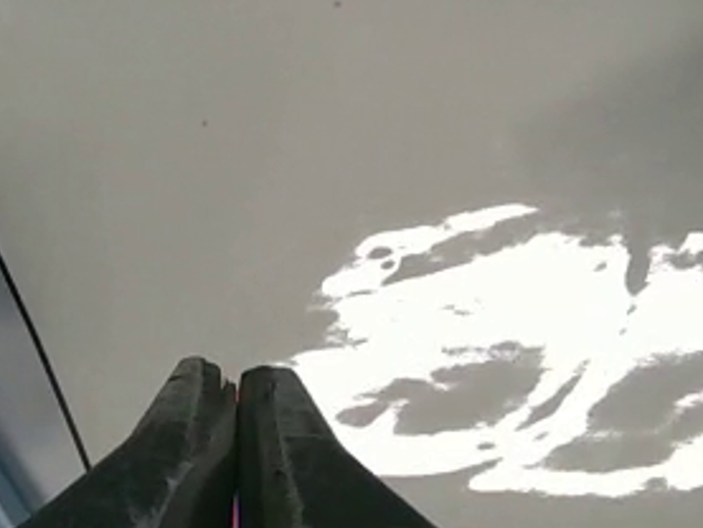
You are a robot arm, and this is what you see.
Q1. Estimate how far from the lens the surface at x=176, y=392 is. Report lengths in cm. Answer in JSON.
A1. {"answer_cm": 12.5}

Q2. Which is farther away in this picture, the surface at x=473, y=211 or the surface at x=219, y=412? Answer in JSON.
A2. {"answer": "surface at x=473, y=211"}

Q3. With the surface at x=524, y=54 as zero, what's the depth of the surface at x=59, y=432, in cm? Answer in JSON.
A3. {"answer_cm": 9.9}

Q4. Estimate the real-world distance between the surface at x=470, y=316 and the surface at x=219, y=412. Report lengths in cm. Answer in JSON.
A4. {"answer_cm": 17.2}

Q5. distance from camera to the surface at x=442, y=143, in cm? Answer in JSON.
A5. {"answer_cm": 26.5}

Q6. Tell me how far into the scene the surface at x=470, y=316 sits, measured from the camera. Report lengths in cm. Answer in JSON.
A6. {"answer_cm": 28.3}

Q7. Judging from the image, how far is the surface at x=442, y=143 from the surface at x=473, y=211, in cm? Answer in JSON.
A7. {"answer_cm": 2.0}

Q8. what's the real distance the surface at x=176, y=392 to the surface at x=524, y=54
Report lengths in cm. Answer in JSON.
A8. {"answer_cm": 15.5}

